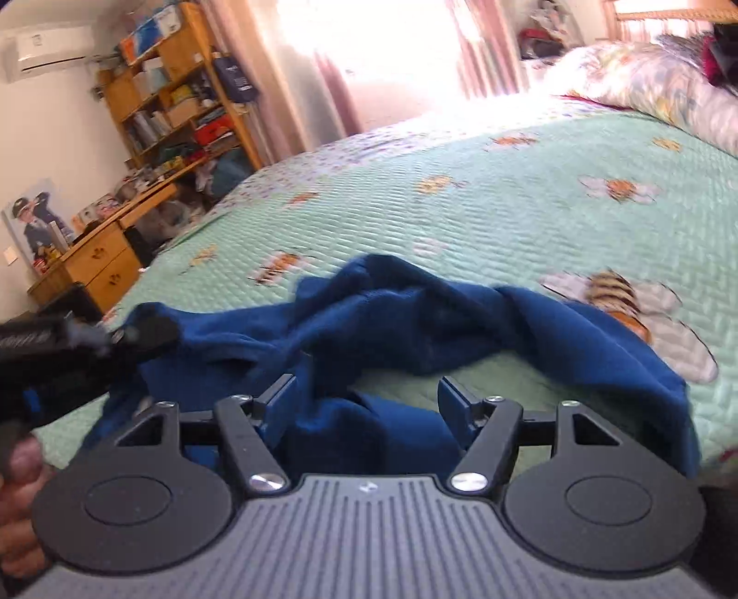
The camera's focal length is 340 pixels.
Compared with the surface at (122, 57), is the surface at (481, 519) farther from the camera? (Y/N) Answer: N
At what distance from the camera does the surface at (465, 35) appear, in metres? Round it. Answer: roughly 1.8 m
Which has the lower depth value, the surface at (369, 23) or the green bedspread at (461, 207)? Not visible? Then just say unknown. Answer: the green bedspread at (461, 207)
